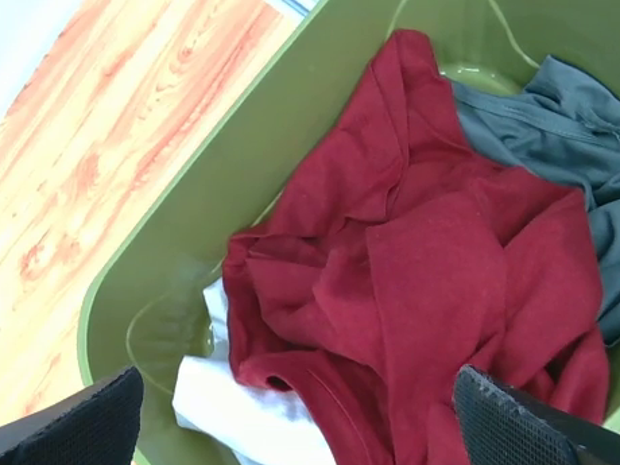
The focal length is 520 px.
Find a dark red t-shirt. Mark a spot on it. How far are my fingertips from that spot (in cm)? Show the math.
Where the fingertips would meet: at (298, 379), depth ≈ 14.9 cm
Dark red t-shirt: at (409, 259), depth ≈ 28.6 cm
Forward = object depth - fingertip depth = 28.6 - 14.9 = 13.7 cm
Right of the fingertips ≈ 5.9 cm
Down from the fingertips ≈ -4.7 cm
Straight-line distance = sqrt(forward^2 + right^2 + down^2) = sqrt(13.7^2 + 5.9^2 + (-4.7)^2) = 15.6 cm
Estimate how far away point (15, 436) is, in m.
0.093
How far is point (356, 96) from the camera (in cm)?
38.4
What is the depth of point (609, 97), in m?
0.337
